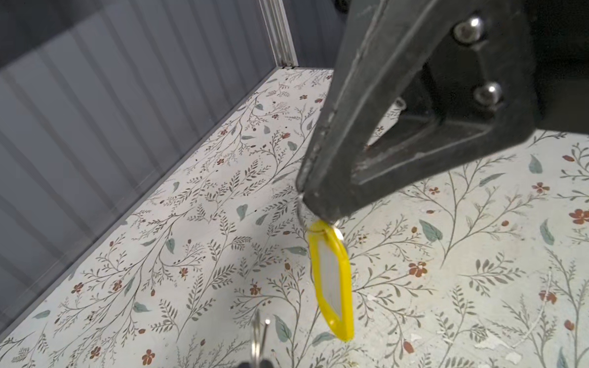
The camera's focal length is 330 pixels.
Prompt: What is the depth value of point x=280, y=226 in cm? Number only.
Response: 46

Prompt: Give me the depth of point x=99, y=40. Measure in cm. Number only.
Response: 51

Prompt: Depth-wise, point x=134, y=294 or point x=145, y=100: which comes first?
Response: point x=134, y=294

Prompt: Say which is nearer to the lens: point x=580, y=62 or point x=441, y=245.
Response: point x=580, y=62

